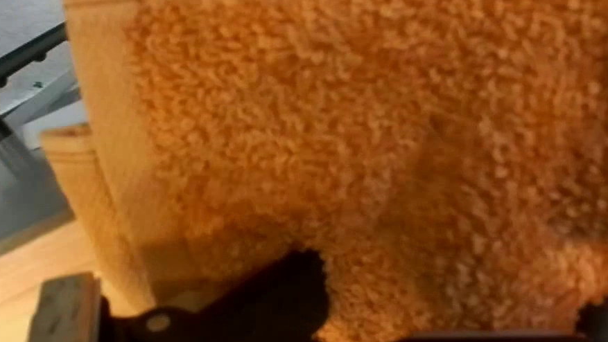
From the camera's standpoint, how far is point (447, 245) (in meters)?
0.110

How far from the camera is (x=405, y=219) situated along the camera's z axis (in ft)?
0.371

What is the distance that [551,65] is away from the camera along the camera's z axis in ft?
0.310

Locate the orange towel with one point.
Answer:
(387, 102)

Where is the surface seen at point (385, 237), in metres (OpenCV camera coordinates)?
(0.019, 0.015, 0.116)

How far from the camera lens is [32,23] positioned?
73.5 cm

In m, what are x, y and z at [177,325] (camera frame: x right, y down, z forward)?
(-0.023, 0.029, 0.096)

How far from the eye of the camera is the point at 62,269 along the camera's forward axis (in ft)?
0.488

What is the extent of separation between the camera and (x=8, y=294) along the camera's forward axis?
0.509ft

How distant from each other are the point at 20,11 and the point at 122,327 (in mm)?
764

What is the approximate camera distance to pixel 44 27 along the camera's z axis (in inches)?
28.98

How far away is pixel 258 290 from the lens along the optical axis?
0.109 m
